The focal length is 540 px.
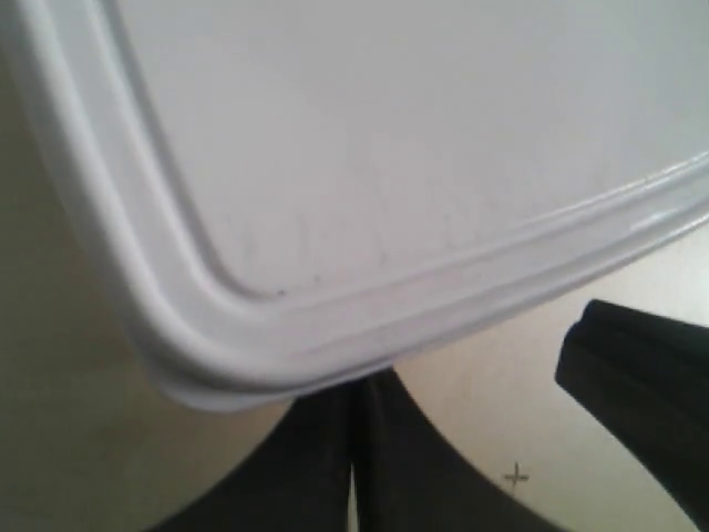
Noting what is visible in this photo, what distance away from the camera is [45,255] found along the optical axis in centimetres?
13.7

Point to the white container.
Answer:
(421, 144)

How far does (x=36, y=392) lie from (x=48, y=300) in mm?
22

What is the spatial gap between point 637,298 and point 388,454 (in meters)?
0.178

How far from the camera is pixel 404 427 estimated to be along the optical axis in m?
0.083

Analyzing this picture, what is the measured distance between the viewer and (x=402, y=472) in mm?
71

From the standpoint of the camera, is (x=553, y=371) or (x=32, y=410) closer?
(x=32, y=410)

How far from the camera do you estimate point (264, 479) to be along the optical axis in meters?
0.068

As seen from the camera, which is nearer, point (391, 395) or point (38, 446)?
point (391, 395)

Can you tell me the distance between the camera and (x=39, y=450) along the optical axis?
0.427 ft

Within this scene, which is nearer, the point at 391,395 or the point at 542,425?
the point at 391,395

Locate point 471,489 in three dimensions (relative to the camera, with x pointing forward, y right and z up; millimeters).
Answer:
(68, 15, -31)

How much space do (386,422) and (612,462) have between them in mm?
155

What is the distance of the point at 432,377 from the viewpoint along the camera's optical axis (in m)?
0.176

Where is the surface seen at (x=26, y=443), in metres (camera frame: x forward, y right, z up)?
(0.129, -0.077, -0.048)

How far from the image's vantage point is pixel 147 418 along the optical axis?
141 mm

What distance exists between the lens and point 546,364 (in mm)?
195
